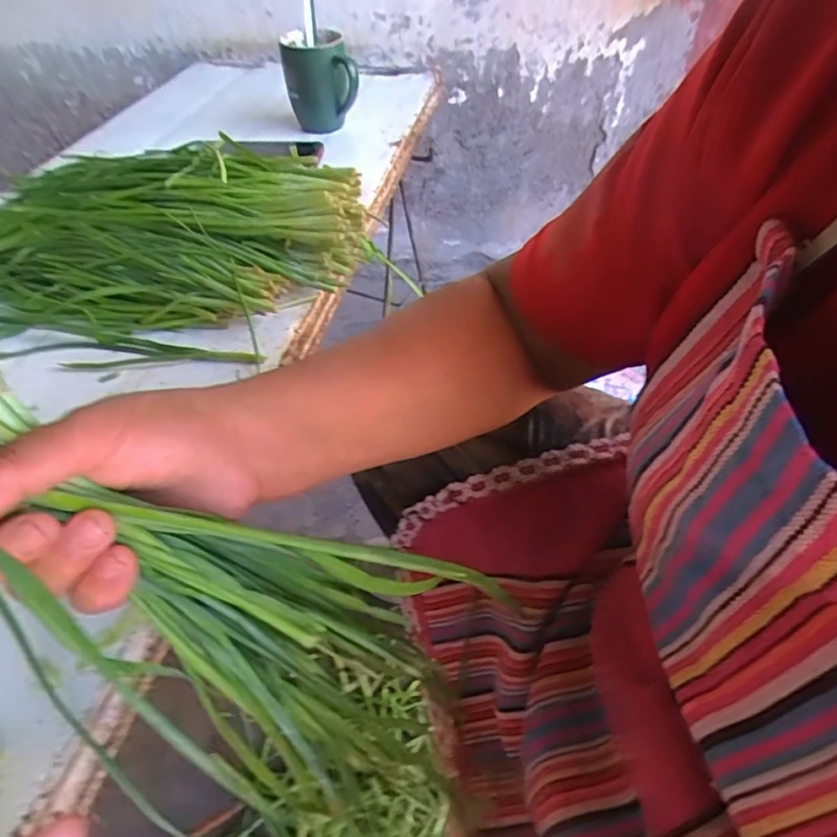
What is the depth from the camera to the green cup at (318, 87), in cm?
72.9
